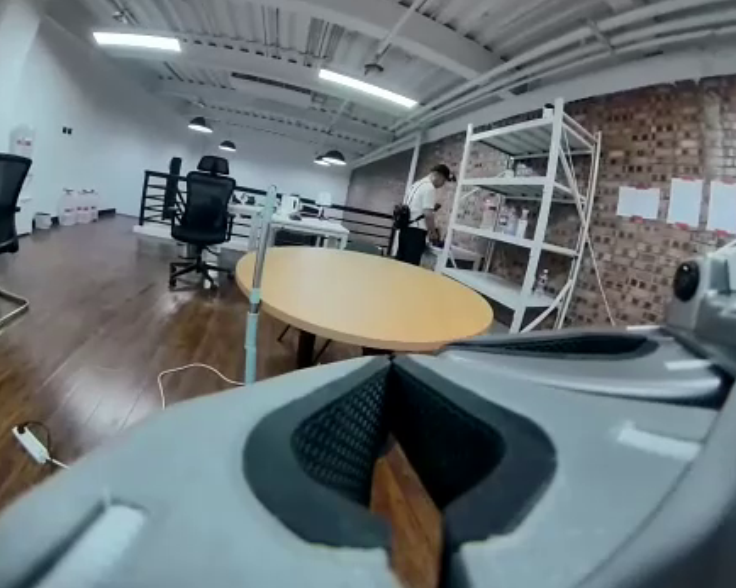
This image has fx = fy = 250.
Operator: I'd like the distance from the camera to the point at (214, 90). Answer in a sentence.
Robot: Looking through the camera, the point at (214, 90) is about 3.61 m away.
Operator: How far is the point at (336, 65) from me, looking through this camera? Answer in a sentence.
Robot: The depth of the point at (336, 65) is 2.62 m.
Operator: So how far away from us is the point at (557, 241) in this picture? Answer in a sentence.
Robot: The depth at the point at (557, 241) is 1.75 m.
Operator: From where this photo was taken, how far away is the point at (206, 280)? Answer in a sentence.
Robot: The depth of the point at (206, 280) is 2.37 m.
Operator: How distant is the point at (336, 65) from the point at (294, 99)? Answer in a sentence.
Robot: The real-world distance between the point at (294, 99) and the point at (336, 65) is approximately 1.11 m.
Operator: Depth ordering question: the point at (294, 99) in front of the point at (399, 305) relative to the camera?
Robot: Nope.
